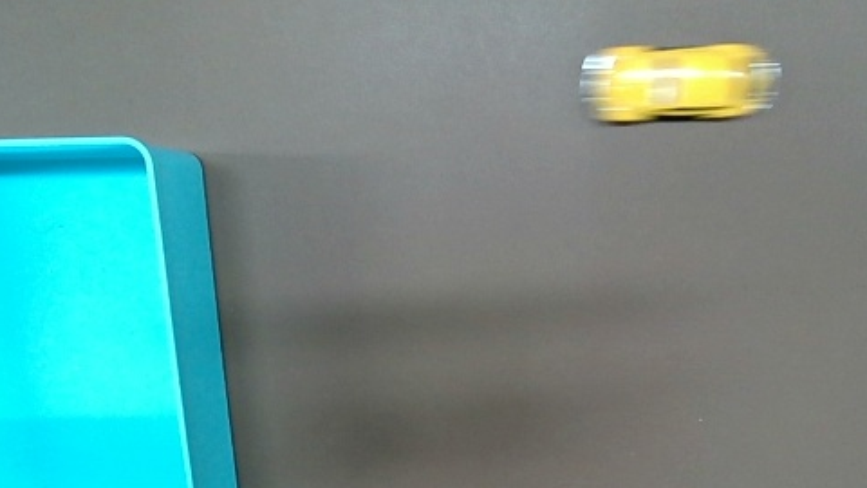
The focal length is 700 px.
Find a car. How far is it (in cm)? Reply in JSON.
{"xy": [680, 84], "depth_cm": 47.1}
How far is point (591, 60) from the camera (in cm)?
47.0
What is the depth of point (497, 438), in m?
0.542
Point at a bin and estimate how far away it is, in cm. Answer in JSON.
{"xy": [201, 371], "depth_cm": 46.0}
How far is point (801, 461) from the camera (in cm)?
54.5
